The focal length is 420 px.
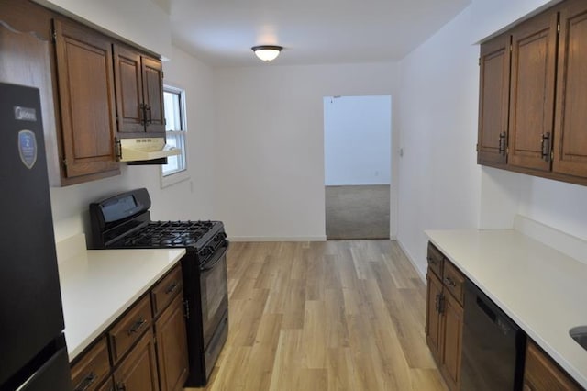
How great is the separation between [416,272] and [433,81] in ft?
7.01

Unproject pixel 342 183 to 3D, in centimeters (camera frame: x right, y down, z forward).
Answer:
(133, -34, 1151)

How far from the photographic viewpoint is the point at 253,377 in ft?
9.62

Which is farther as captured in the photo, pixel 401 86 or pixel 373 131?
pixel 373 131

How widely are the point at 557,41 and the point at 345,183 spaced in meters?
9.55

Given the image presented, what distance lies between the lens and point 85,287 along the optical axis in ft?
6.72

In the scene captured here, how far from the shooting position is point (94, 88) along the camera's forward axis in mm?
2258

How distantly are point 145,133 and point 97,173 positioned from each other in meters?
0.63

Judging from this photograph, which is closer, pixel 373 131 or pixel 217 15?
pixel 217 15

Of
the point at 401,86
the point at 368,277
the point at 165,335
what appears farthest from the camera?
the point at 401,86

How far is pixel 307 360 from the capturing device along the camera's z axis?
3.14 m

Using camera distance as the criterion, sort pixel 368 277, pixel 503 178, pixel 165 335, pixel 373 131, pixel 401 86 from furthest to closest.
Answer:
1. pixel 373 131
2. pixel 401 86
3. pixel 368 277
4. pixel 503 178
5. pixel 165 335

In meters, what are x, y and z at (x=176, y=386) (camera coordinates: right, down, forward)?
(-0.69, 1.13, 2.52)

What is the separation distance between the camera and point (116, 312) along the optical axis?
1.78m

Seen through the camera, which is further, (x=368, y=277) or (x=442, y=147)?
(x=368, y=277)

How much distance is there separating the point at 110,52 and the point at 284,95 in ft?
12.7

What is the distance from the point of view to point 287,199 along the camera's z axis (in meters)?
6.41

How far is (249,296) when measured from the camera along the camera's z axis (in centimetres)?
436

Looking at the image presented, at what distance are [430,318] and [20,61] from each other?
2.83 m

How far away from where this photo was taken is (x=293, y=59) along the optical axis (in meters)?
5.45

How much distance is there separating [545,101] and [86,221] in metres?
2.71

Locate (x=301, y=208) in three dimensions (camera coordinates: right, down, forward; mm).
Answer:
(118, 201, 6418)

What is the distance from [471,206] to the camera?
319 centimetres
